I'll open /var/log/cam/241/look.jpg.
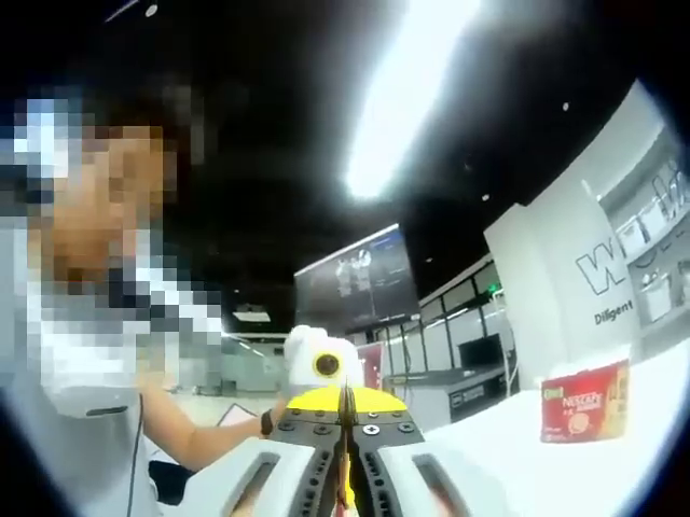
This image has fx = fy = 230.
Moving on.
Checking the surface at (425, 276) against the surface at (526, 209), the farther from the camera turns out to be the surface at (425, 276).
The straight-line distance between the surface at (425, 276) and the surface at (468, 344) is 1.39 m.
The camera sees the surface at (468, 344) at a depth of 3.26 m.
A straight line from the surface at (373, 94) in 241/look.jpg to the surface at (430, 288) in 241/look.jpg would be 3.67 m long.
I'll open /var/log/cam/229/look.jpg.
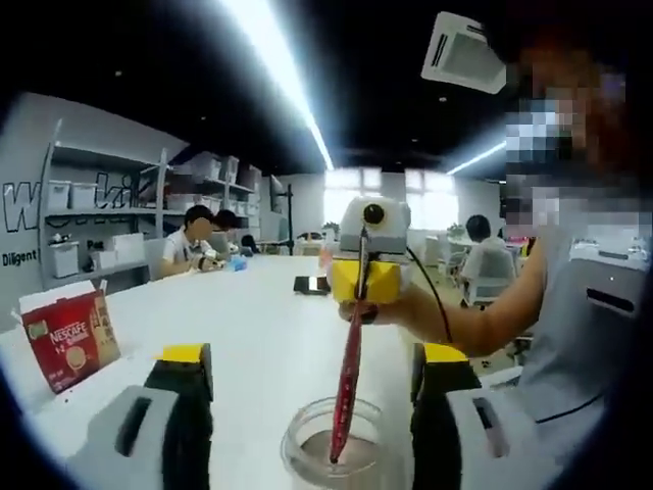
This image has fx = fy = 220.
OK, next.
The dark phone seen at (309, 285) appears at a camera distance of 0.89 m.
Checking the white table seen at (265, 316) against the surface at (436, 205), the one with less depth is the white table seen at (265, 316).
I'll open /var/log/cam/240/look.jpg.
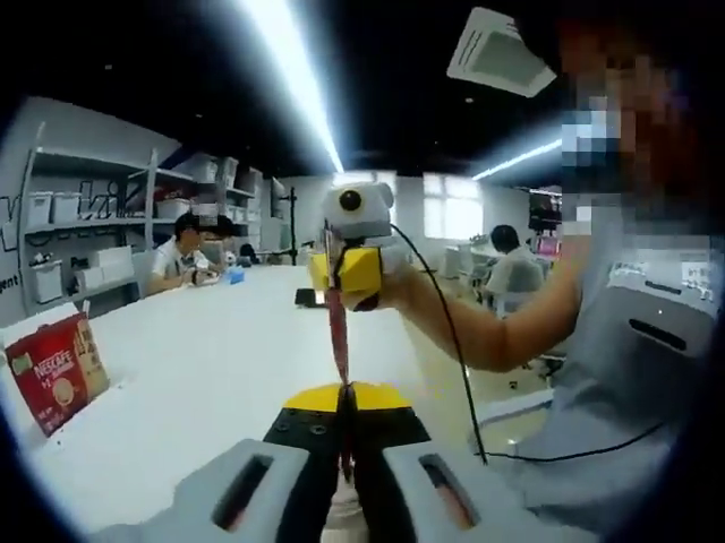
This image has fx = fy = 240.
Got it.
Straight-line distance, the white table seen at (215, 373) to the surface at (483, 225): 5.66 m.
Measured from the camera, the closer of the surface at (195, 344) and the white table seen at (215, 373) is the white table seen at (215, 373).
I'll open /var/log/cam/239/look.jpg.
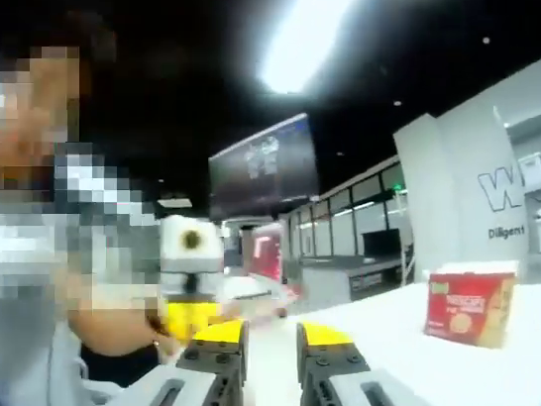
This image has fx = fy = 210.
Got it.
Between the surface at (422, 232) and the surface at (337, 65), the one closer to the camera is the surface at (337, 65).
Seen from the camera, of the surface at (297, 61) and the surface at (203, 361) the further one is the surface at (297, 61).
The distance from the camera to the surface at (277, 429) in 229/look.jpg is 0.22 m.
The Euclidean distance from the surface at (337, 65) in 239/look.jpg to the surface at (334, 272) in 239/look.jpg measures 2.26 m.
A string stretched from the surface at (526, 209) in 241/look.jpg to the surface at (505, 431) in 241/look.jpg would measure 2.62 m.
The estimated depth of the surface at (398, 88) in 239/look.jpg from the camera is 1.78 m.
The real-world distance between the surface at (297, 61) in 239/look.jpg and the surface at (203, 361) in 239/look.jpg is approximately 1.99 m.
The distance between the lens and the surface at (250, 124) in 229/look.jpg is 2.92 m.
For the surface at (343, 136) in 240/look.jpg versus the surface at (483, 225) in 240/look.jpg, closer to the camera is the surface at (343, 136) in 240/look.jpg.
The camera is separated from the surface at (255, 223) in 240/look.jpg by 4.48 m.
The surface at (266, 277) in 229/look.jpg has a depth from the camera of 1.15 m.
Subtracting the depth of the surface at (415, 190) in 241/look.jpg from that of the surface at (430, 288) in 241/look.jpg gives 2.17 m.
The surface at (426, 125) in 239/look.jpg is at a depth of 2.04 m.
